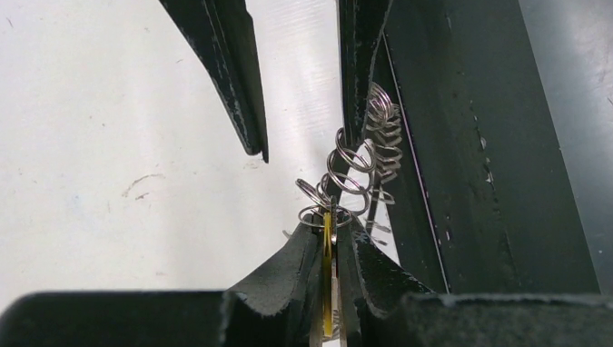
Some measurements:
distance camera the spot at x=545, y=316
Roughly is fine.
Roughly 3 centimeters
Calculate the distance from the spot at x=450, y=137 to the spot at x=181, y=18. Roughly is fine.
Roughly 29 centimeters
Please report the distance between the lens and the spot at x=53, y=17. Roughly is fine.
Roughly 44 centimeters
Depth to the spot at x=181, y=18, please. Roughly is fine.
Roughly 12 centimeters
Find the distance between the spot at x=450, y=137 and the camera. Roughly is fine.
Roughly 36 centimeters
